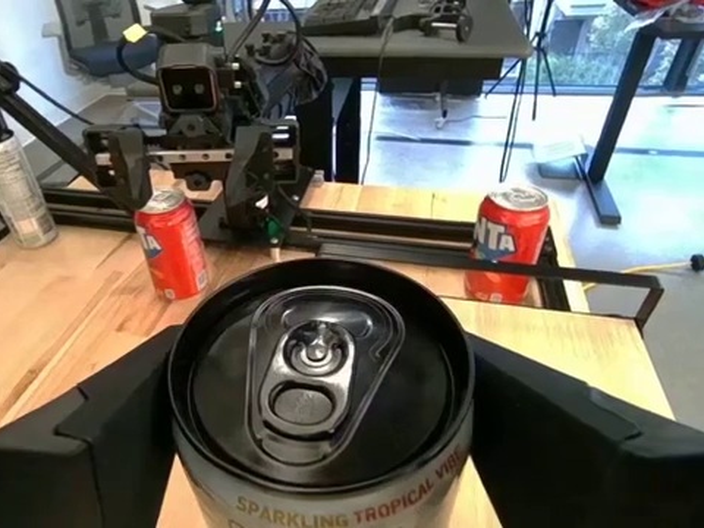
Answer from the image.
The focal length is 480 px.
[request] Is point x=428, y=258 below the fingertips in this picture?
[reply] No.
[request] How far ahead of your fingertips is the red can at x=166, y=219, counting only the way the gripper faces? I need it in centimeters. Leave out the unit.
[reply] 37.9
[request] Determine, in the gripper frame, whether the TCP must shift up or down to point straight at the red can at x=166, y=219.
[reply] down
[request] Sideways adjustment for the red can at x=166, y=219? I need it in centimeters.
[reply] left 13.1
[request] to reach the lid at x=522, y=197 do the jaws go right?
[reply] Yes.
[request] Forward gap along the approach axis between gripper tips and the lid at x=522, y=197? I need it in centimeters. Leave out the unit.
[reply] 35.4
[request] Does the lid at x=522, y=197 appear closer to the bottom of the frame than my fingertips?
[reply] No.
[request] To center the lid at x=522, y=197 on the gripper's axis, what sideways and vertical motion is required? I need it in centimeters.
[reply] right 22.1, then down 4.4
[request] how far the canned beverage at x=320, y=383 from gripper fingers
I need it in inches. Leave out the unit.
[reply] 0.9
